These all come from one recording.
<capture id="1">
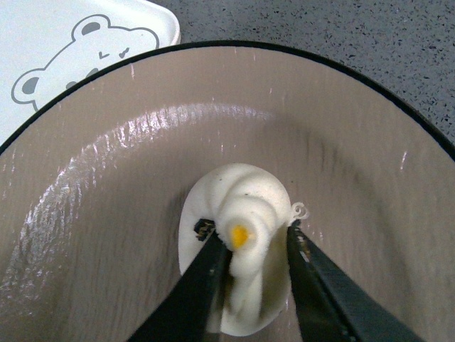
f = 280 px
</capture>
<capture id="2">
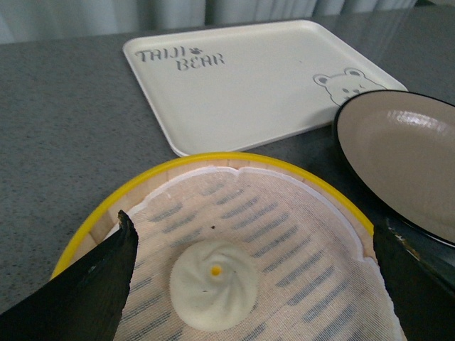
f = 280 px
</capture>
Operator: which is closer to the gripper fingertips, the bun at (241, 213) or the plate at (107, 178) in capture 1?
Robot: The bun.
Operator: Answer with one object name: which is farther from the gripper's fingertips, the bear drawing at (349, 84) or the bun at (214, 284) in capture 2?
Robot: The bear drawing.
